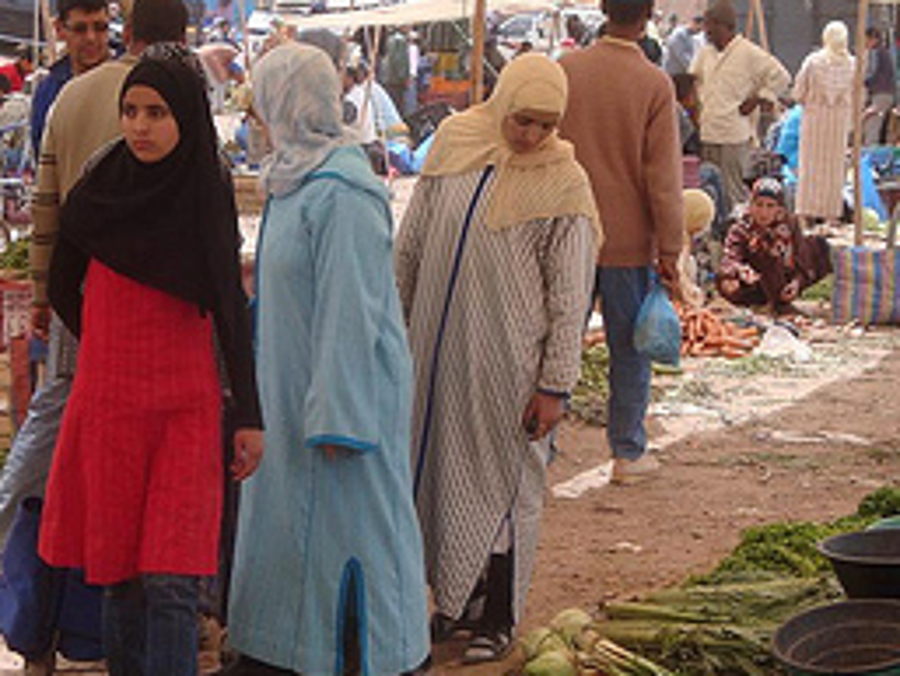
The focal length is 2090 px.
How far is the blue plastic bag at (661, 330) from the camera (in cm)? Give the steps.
Edge pixels: (655, 281), (655, 367)
Physical size ≈ 34.8 cm
Size in the image = 367 - 281 = 86 px
Distance from the camera = focal length · physical size / size in the image = 2090 · 34.8 / 86 = 845.7 cm
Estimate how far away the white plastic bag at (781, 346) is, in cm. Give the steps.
Edge pixels: (756, 350), (813, 350)
Physical size ≈ 38.0 cm
Size in the image = 813 - 756 = 57 px
Distance from the camera = focal length · physical size / size in the image = 2090 · 38.0 / 57 = 1393.3 cm
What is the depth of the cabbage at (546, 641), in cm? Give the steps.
Edge pixels: (520, 647), (577, 641)
Physical size ≈ 16.8 cm
Size in the image = √((577 - 520)² + (647 - 641)²) = 57 px
Distance from the camera = focal length · physical size / size in the image = 2090 · 16.8 / 57 = 616.0 cm
